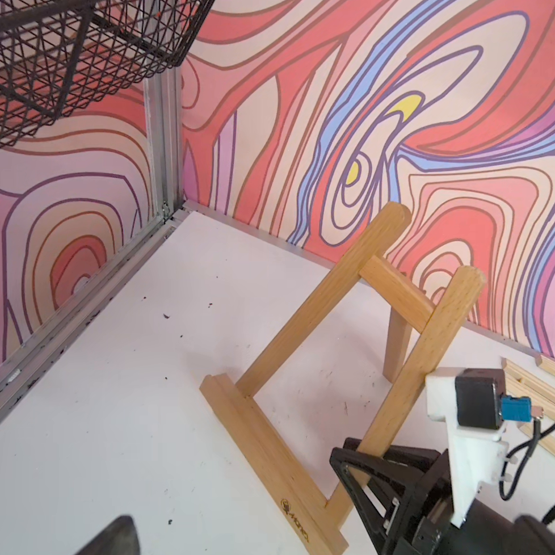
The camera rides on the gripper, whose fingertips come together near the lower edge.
vertical offset of the wooden strip @ (387, 226) from the tool axis in the tool frame (inches)?
=> 0.7 up
Is the wooden strip @ (387, 226) leftward or rightward of the gripper?
=> right
Would moving the gripper 22 inches in its pointing direction leave it still before the wooden strip @ (387, 226)?
=> no
how far is the easel @ (315, 514) in front of gripper along the direction its pointing
Answer in inches.
=> 6.5
